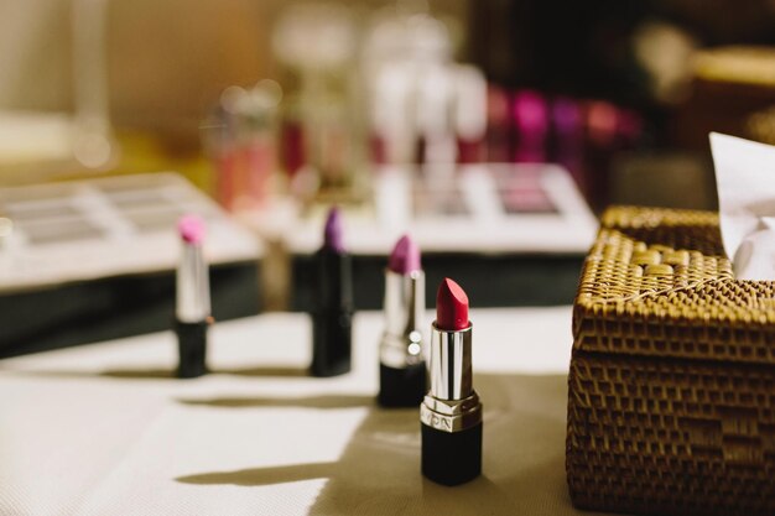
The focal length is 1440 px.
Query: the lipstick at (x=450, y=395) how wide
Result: Approximately 0.8 inches.
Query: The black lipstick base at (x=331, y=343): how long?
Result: Approximately 1.1 inches.
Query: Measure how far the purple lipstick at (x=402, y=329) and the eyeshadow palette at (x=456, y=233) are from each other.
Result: Approximately 5.5 inches.
